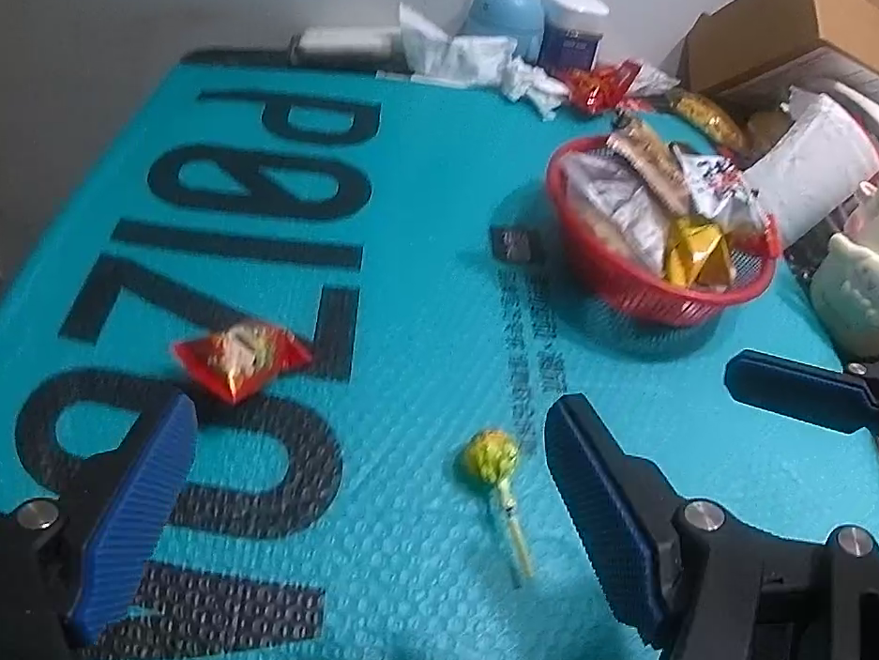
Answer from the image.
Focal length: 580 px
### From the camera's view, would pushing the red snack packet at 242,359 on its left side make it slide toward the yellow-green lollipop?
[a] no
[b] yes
b

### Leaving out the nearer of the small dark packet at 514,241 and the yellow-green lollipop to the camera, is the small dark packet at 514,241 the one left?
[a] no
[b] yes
b

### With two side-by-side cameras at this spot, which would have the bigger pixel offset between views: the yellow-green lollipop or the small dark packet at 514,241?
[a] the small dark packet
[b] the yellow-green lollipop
b

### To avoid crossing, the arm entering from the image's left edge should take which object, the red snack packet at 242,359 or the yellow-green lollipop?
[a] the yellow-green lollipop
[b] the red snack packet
b

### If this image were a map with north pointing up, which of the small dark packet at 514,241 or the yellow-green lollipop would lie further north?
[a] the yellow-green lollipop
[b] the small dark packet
b

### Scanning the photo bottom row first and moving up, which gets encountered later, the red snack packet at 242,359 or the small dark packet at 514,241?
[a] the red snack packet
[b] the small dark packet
b

